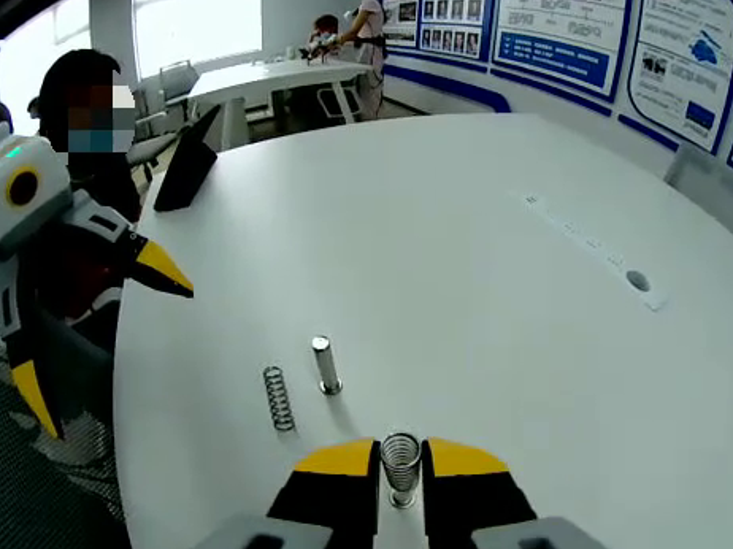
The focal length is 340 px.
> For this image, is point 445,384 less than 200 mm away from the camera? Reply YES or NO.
NO
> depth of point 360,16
1951 mm
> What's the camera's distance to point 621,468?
171 mm
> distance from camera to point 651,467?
164 mm
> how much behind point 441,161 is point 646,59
533 mm
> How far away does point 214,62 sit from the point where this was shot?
3278 mm
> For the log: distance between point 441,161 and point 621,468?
556 mm
